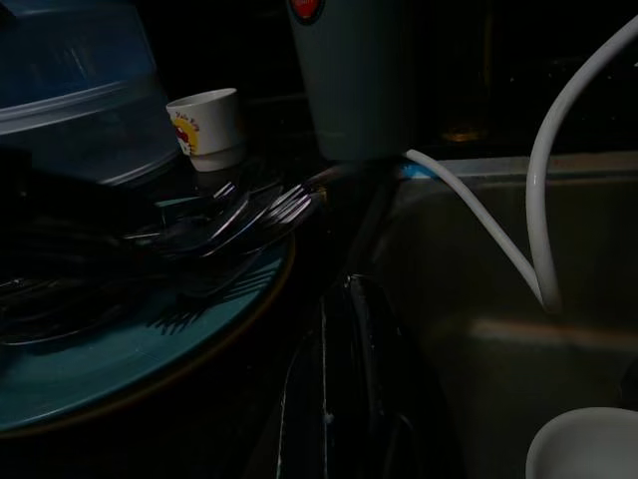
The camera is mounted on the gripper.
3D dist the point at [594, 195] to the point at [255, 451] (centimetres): 36.0
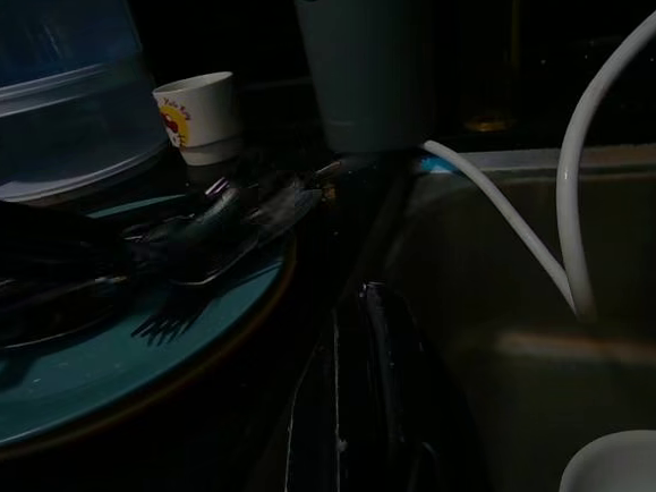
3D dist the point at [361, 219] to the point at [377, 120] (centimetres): 11.5
